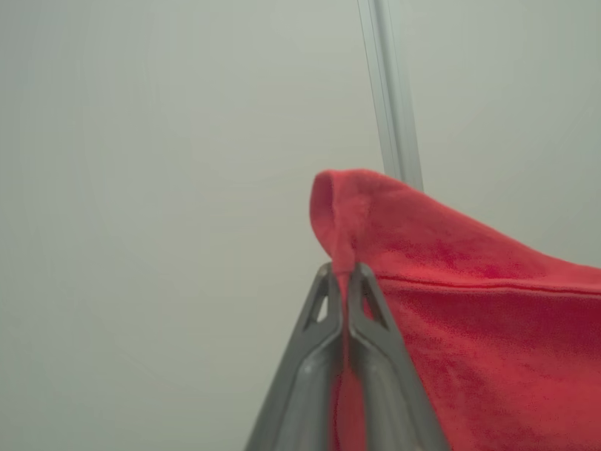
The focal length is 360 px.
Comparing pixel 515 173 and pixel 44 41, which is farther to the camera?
pixel 515 173

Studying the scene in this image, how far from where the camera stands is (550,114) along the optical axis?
0.542 m

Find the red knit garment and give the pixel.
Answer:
(582, 380)

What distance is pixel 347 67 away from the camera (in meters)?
0.535

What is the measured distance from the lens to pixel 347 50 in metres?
0.532

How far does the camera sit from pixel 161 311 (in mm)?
544

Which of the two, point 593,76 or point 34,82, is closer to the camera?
point 34,82

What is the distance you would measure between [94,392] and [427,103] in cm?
64.1

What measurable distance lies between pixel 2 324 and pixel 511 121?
786 mm

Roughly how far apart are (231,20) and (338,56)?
0.495 ft

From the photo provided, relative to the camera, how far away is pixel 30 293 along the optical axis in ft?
1.728

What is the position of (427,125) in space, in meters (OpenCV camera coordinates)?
(0.189, -0.150, 0.531)

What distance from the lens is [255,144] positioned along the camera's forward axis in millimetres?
555

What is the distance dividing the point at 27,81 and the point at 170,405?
0.466 metres

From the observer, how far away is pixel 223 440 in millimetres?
554

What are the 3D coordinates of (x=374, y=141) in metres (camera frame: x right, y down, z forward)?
(0.113, -0.127, 0.548)

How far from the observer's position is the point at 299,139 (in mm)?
556
